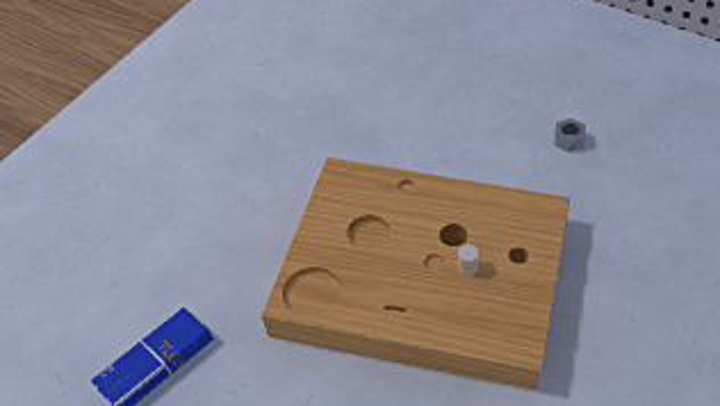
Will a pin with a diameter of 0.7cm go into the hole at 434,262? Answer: yes
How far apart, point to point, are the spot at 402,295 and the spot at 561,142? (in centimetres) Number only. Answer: 22.1
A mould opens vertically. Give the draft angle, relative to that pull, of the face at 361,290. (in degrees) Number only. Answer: 90
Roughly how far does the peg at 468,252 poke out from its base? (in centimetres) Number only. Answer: 1.9
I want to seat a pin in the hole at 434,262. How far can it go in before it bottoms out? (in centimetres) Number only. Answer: 0.4
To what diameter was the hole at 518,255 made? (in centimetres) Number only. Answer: 1.5
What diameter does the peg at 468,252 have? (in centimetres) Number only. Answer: 1.5
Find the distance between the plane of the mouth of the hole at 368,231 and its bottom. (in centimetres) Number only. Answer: 0.7
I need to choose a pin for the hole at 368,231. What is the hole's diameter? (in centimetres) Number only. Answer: 3.3
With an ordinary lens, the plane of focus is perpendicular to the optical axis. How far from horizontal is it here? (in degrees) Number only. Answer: 40
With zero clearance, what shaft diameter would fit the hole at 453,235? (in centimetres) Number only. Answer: 2.2
